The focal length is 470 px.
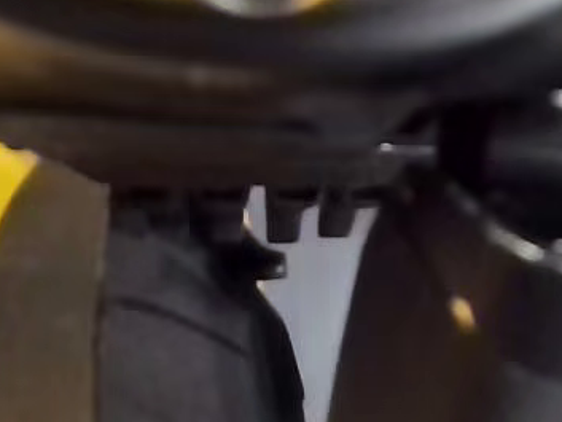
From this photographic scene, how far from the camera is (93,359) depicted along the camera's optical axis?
0.10 m

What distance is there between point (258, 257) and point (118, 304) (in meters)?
0.06

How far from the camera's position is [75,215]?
0.11 metres

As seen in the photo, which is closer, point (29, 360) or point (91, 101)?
point (91, 101)

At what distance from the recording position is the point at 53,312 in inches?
4.08

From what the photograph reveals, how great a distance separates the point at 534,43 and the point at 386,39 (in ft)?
0.05

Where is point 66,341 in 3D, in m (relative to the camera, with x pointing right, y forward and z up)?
(-0.048, 0.102, -0.029)

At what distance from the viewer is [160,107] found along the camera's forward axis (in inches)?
2.09

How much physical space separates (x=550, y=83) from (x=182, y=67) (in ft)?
0.12

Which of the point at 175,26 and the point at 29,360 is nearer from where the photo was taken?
the point at 175,26

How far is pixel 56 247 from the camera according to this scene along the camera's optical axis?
4.27 inches

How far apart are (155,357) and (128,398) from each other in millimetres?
12

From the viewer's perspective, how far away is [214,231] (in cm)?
13.0

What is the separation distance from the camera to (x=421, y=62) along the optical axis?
0.05m

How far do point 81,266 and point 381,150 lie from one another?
0.07 metres

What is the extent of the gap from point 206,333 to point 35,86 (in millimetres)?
93

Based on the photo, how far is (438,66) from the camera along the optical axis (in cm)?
4.8

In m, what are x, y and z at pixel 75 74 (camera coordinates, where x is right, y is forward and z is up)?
(-0.021, 0.049, 0.014)

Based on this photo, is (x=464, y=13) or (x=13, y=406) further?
(x=13, y=406)

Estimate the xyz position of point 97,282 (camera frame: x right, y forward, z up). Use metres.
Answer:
(-0.041, 0.104, -0.016)

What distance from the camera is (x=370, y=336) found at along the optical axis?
0.204ft
